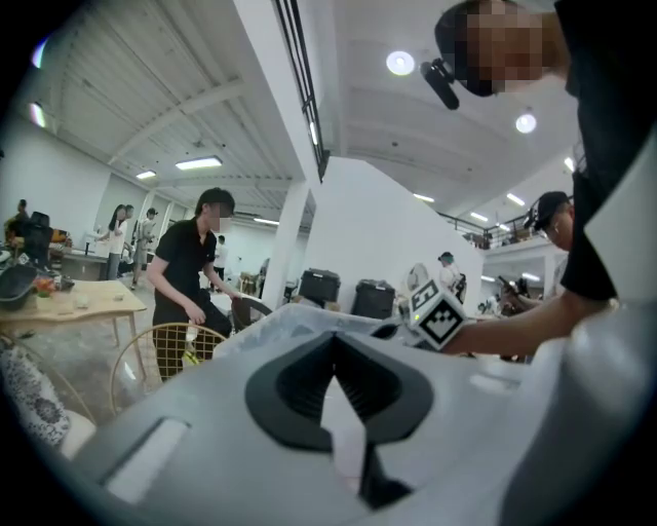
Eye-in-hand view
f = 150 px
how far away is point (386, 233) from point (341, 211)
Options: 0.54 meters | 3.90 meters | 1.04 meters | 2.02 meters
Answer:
1.04 meters
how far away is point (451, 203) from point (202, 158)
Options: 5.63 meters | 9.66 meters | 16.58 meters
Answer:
9.66 meters
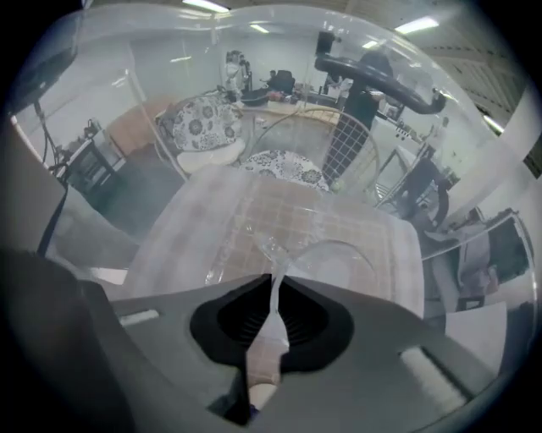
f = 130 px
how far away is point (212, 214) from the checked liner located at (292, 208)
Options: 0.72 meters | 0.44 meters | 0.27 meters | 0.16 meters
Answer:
0.16 meters
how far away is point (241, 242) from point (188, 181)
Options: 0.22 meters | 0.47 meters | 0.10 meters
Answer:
0.22 meters
